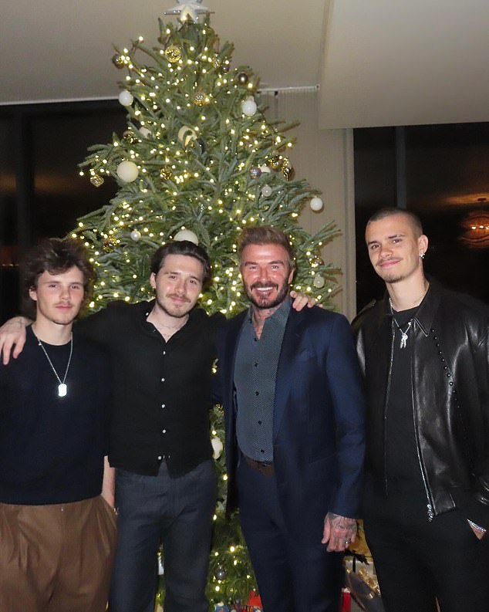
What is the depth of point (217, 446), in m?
2.865
